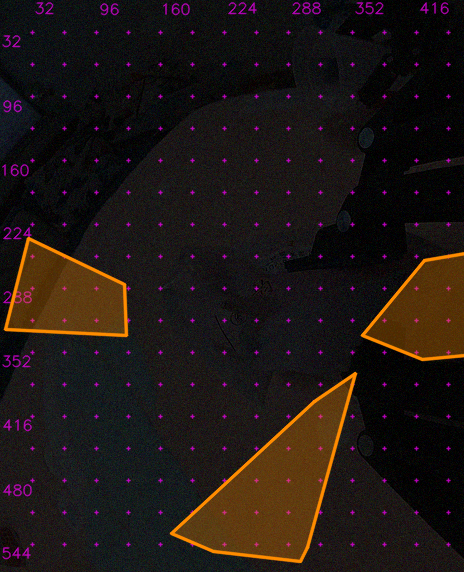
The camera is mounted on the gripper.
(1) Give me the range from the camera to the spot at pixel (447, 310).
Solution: The camera is 0.138 meters from the spot at pixel (447, 310).
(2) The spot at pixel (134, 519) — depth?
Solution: Maybe 0.157 meters.
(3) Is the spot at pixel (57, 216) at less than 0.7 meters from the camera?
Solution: No.
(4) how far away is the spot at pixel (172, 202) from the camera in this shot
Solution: Estimated at 0.342 meters.
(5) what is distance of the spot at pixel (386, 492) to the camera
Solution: It's roughly 0.104 meters from the lens.
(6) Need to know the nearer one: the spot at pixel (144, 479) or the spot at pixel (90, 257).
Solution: The spot at pixel (144, 479), I think.
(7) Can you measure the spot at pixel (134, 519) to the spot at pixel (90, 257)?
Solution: Just about 0.354 meters.
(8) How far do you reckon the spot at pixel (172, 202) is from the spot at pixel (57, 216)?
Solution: I'd say 1.434 meters.
